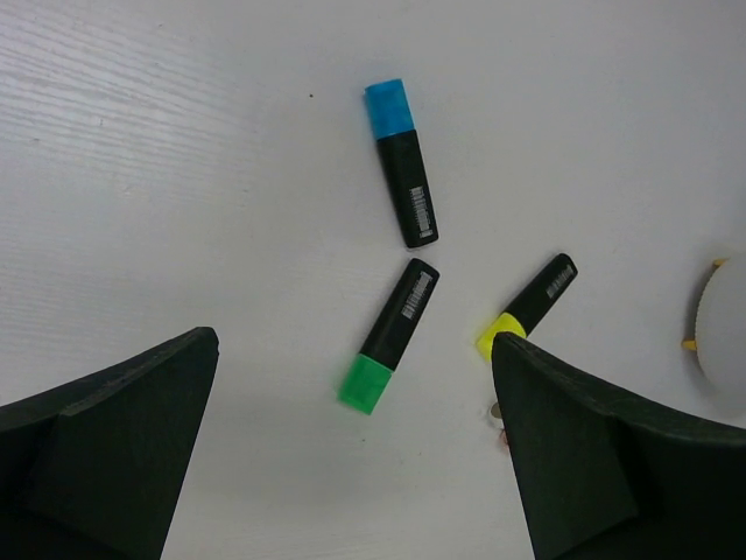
**Question:** Determine how far the end effector tips are from the green-ended highlighter at (385, 347).
**Answer:** around 14.3cm

**Question:** Which direction, left or right, aligns the end effector with the yellow-ended highlighter at (527, 309)?
**Answer:** right

**Question:** How far must I push the gripper forward so the fingertips line up with the yellow-ended highlighter at (527, 309)?
**Answer:** around 11.9cm

